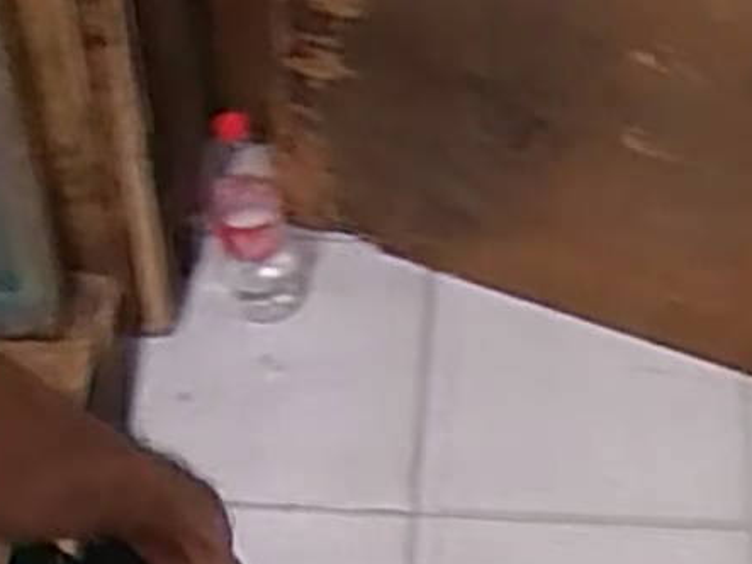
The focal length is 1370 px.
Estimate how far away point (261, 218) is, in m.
1.584
